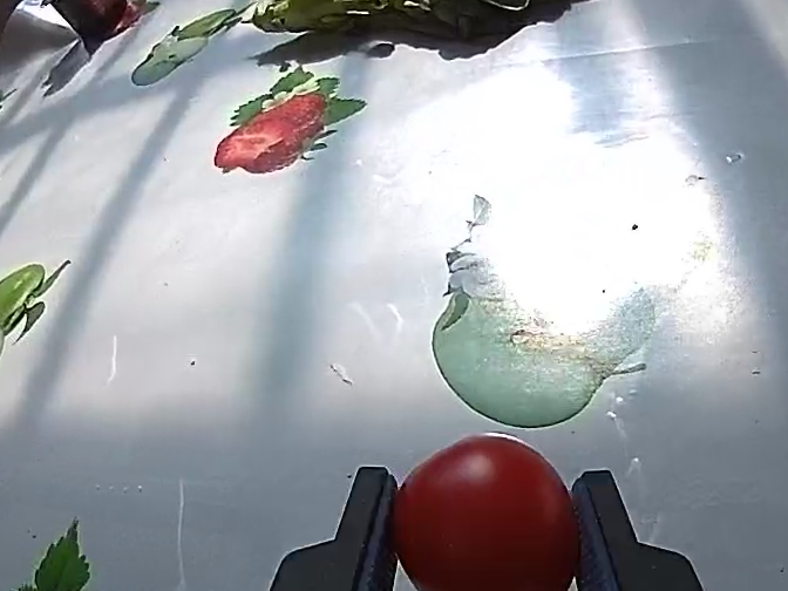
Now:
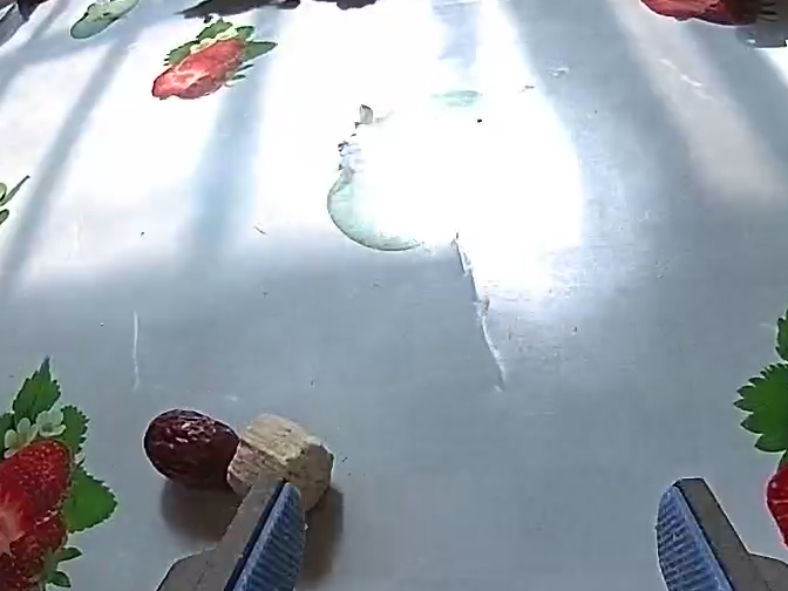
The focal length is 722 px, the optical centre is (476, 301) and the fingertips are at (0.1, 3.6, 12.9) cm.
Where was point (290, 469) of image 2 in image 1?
out of view
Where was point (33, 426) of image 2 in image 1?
out of view
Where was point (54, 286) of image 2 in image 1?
[86, 422]
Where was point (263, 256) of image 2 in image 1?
[346, 415]
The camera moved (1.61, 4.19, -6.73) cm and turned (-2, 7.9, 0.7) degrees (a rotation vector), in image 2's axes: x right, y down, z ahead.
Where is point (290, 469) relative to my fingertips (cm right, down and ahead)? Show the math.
In image 1: out of view, so can't triangulate
Depth ≈ 17.4 cm
Right of the camera ≈ -4.7 cm
Down from the camera ≈ 4.2 cm
From the fingertips = (right, down, depth) − fingertips = (-4.7, 4.2, 17.4) − (0.1, 3.6, 12.9) = (-4.8, 0.6, 4.5) cm
Between the fingers? no
